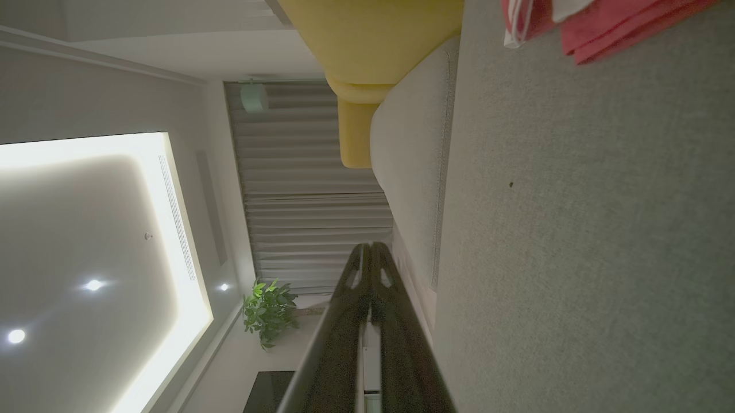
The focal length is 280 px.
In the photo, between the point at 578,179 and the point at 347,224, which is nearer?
the point at 578,179

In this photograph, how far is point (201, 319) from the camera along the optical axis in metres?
3.35

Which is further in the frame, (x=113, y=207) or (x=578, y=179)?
(x=113, y=207)

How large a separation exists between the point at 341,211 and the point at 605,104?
3833 millimetres

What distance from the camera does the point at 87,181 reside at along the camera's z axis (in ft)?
6.51

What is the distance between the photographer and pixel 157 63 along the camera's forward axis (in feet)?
7.51

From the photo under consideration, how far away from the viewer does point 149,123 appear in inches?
98.35

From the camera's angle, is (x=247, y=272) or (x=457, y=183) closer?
(x=457, y=183)

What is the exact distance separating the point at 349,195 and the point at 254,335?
217.9 centimetres

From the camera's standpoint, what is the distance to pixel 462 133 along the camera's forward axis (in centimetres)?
32.6

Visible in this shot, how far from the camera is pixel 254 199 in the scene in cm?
385.0

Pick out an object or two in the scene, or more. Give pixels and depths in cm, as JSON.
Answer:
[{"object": "garment", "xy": [603, 23], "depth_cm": 11.2}]

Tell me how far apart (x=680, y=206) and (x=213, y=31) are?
2064mm

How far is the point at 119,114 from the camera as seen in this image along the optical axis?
7.138 feet

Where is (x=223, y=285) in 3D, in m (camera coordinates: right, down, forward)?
(-1.989, 0.775, 3.879)

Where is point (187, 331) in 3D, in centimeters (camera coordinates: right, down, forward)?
(-200.6, 113.2, 311.3)

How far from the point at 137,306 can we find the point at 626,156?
10.642 feet

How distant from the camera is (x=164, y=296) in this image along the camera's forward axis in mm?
2803
